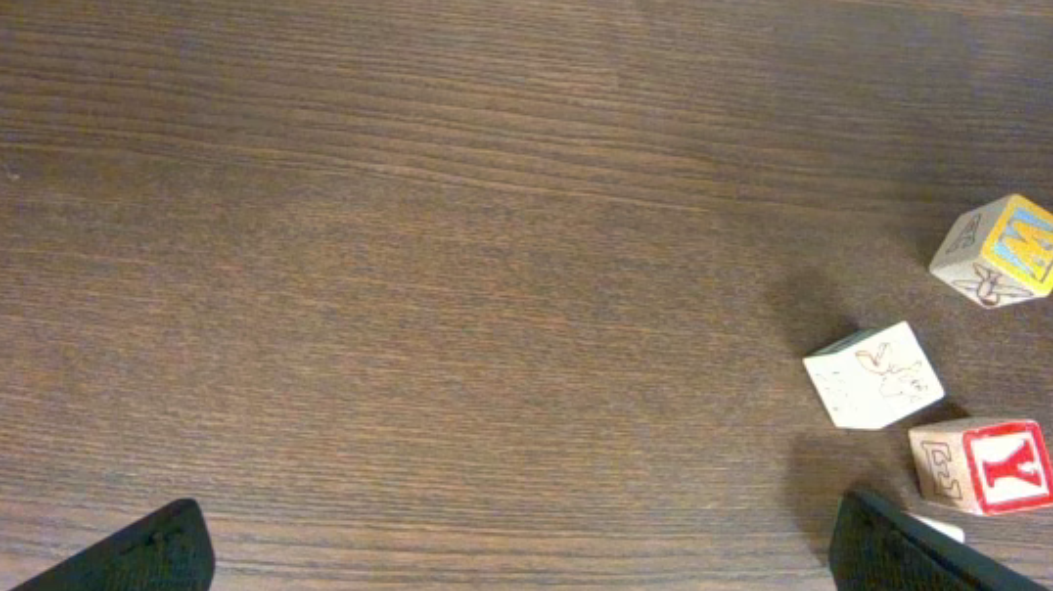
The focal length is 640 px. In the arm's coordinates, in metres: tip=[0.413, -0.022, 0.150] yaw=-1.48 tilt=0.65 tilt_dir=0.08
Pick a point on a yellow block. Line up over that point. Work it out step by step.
Yellow block: at (1030, 243)
Spot straight below the gripper: (517, 468)
Gap right in the picture: about 0.195 m
Gap up in the picture: about 0.086 m
Picture right, in the arm's axes = (cos(yaw), sin(yaw)) = (cos(-1.48), sin(-1.48)) = (0.091, -0.996)
Picture up, in the arm's axes = (-sin(yaw), cos(yaw)) = (0.996, 0.091)
Move = gap right * picture right + gap up * picture up = 0.195 * (0.091, -0.996) + 0.086 * (0.996, 0.091) = (0.103, -0.186) m
Goal = tip + move = (0.413, -0.022) + (0.103, -0.186) = (0.516, -0.208) m
Length of the move = sqrt(0.103^2 + (-0.186)^2) = 0.213 m
Lined up to begin with (within 0.02 m)? 0.213 >= 0.02, so no
